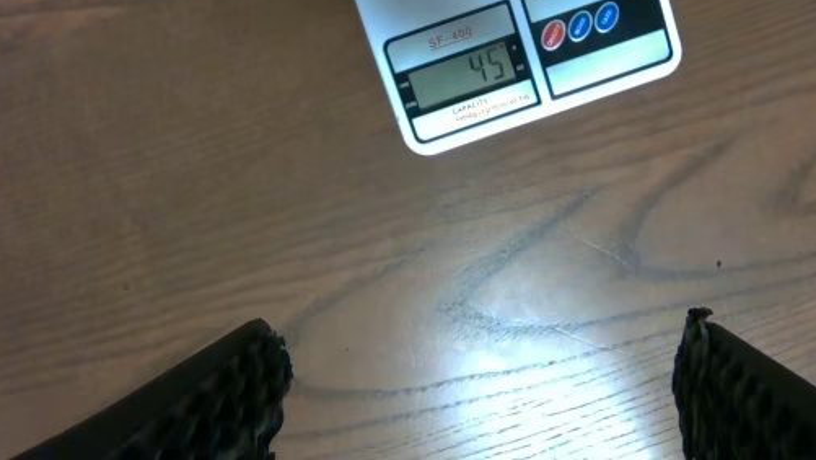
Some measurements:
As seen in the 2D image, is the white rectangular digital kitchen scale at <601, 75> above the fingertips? yep
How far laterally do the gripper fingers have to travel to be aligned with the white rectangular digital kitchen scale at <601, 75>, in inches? right: 2.4 in
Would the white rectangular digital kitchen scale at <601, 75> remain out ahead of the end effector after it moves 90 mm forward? yep
